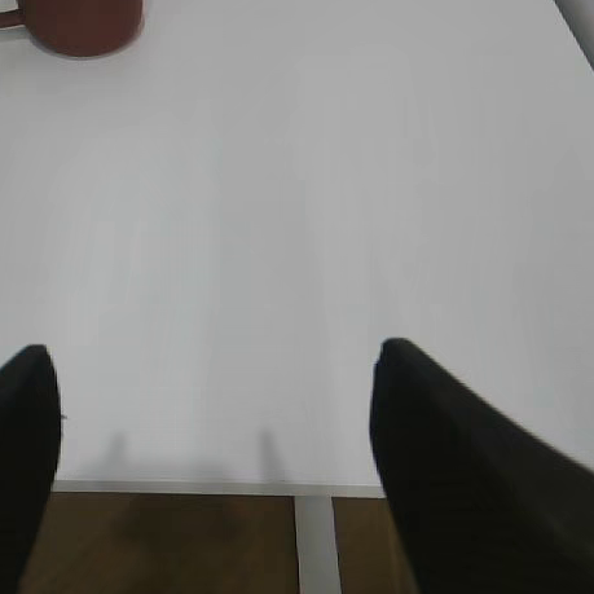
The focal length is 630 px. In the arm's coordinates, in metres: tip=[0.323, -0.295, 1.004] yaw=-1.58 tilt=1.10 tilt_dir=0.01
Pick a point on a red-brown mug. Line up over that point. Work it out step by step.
Red-brown mug: at (69, 8)
Spot straight below the gripper: (232, 589)
Gap right in the picture ≈ -0.093 m
Gap up in the picture ≈ 0.325 m
Picture right, in the arm's axes = (cos(yaw), sin(yaw)) = (cos(-1.58), sin(-1.58)) = (-0.009, -1.000)
Picture up, in the arm's axes = (-sin(yaw), cos(yaw)) = (1.000, -0.009)
Move = gap right × picture right + gap up × picture up = -0.093 × (-0.009, -1.000) + 0.325 × (1.000, -0.009) = (0.326, 0.090) m
Goal = tip + move = (0.323, -0.295) + (0.326, 0.090) = (0.649, -0.205) m
Distance to move = √(0.326² + 0.090²) = 0.338 m
Lined up before moving (within 0.02 m)? 0.338 ≥ 0.02, so no
